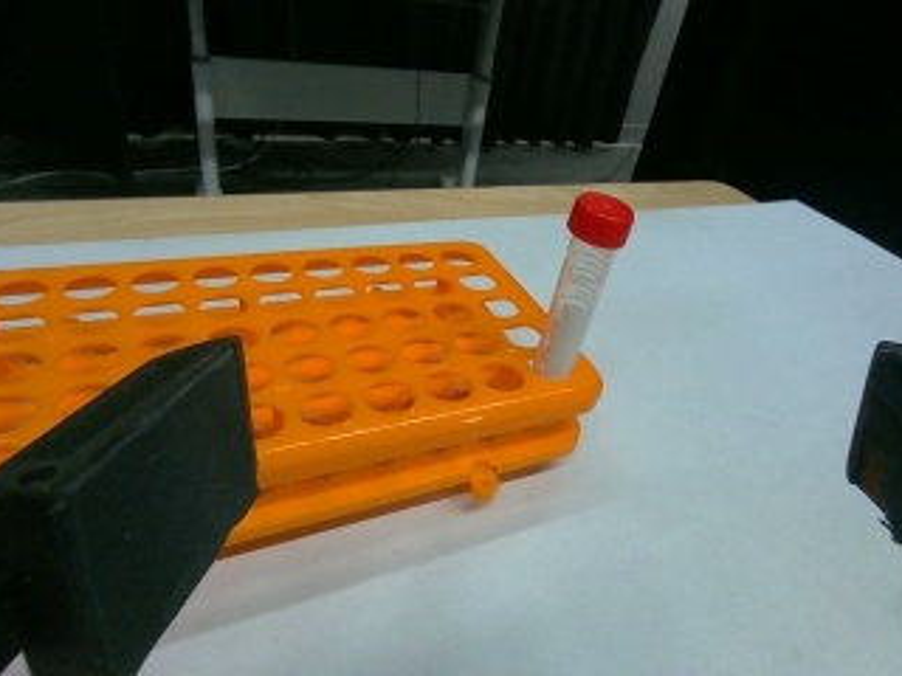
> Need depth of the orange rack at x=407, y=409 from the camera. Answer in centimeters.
~21.7 centimeters
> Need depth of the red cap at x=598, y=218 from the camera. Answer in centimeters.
~20.0 centimeters
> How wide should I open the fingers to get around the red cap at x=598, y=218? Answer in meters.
~0.019 meters
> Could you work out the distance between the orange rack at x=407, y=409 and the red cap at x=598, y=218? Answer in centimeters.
~9.3 centimeters
